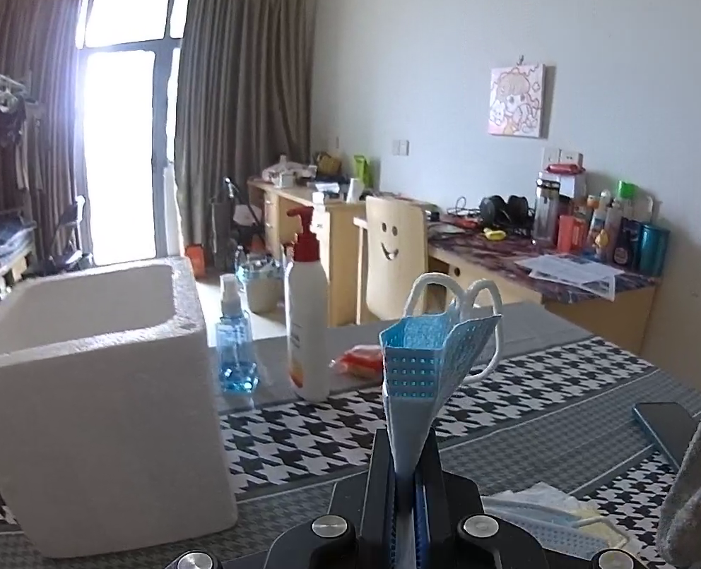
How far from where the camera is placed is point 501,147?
1640 mm

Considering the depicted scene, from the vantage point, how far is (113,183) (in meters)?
3.288

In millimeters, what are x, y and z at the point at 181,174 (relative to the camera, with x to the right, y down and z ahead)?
(-1421, -934, 3388)

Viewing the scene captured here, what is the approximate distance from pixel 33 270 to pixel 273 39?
8.704 ft

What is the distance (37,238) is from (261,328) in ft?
7.048

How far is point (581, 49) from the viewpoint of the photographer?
1.193m

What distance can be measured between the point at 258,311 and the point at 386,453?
2.631m

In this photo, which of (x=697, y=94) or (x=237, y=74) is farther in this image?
(x=237, y=74)

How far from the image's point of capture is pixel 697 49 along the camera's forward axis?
810 mm

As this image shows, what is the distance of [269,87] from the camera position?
3.495 m

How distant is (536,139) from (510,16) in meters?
0.573

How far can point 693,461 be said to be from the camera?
0.508 ft

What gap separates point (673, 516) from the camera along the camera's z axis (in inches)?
5.82

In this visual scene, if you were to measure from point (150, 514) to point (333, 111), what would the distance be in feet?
10.907

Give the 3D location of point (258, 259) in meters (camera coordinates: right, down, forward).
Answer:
(-0.592, -0.167, 2.777)

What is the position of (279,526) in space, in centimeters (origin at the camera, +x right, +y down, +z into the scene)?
(-5.6, 17.3, 27.9)

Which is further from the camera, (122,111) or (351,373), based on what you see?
(122,111)

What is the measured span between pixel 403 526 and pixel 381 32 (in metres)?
2.857

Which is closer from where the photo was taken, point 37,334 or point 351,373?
point 37,334

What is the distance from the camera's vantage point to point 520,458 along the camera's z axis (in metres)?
0.347

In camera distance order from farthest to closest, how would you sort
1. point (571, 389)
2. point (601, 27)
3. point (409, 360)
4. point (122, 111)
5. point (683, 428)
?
1. point (122, 111)
2. point (601, 27)
3. point (571, 389)
4. point (683, 428)
5. point (409, 360)

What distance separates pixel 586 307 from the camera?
33.09 inches

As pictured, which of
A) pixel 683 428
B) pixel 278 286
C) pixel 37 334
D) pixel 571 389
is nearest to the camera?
pixel 37 334
